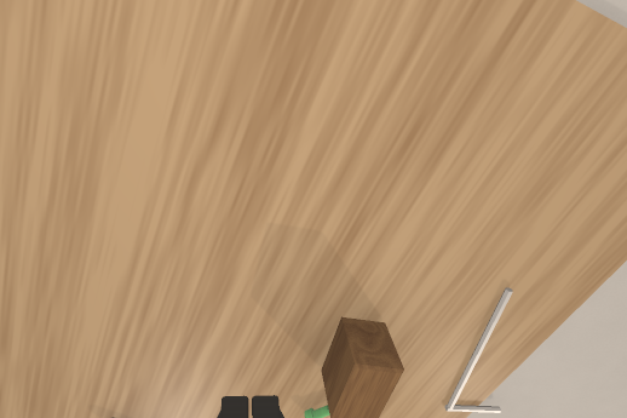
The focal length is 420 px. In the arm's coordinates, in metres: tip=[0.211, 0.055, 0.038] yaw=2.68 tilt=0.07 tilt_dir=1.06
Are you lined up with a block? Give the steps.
Block: pixel (360, 371)
Spot straight below the gripper: (249, 271)
Offset right in the image: about 0.042 m
Offset up in the image: about -0.027 m
Image right, in the arm's axes = (cos(yaw), sin(yaw)) = (cos(2.68), sin(2.68)) = (-0.895, 0.445)
Image up, in the arm's axes = (-sin(yaw), cos(yaw)) = (-0.445, -0.895)
Move = offset right * image right + offset up * image up = 0.042 * (-0.895, 0.445) + (-0.027) * (-0.445, -0.895) = (-0.026, 0.043) m
New position = tip + move = (0.211, 0.055) + (-0.026, 0.043) = (0.185, 0.098) m
Length of the move = sqrt((-0.026)^2 + 0.043^2) = 0.050 m
Lined up (within 0.02 m)? 0.050 >= 0.02, so no
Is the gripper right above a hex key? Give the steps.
Hex key: pixel (475, 360)
Spot straight below the gripper: (249, 271)
Offset right in the image: about 0.107 m
Offset up in the image: about -0.051 m
Image right, in the arm's axes = (cos(yaw), sin(yaw)) = (cos(2.68), sin(2.68)) = (-0.895, 0.445)
Image up, in the arm's axes = (-sin(yaw), cos(yaw)) = (-0.445, -0.895)
Move = offset right * image right + offset up * image up = 0.107 * (-0.895, 0.445) + (-0.051) * (-0.445, -0.895) = (-0.073, 0.093) m
New position = tip + move = (0.211, 0.055) + (-0.073, 0.093) = (0.138, 0.148) m
Length of the move = sqrt((-0.073)^2 + 0.093^2) = 0.118 m
Lined up (within 0.02 m)? 0.118 >= 0.02, so no
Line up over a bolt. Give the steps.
Bolt: pixel (316, 414)
Spot straight below the gripper: (249, 271)
Offset right in the image: about 0.034 m
Offset up in the image: about -0.086 m
Image right, in the arm's axes = (cos(yaw), sin(yaw)) = (cos(2.68), sin(2.68)) = (-0.895, 0.445)
Image up, in the arm's axes = (-sin(yaw), cos(yaw)) = (-0.445, -0.895)
Move = offset right * image right + offset up * image up = 0.034 * (-0.895, 0.445) + (-0.086) * (-0.445, -0.895) = (0.008, 0.092) m
New position = tip + move = (0.211, 0.055) + (0.008, 0.092) = (0.219, 0.147) m
Length of the move = sqrt(0.008^2 + 0.092^2) = 0.092 m
Already lined up (within 0.02 m)? 0.092 >= 0.02, so no
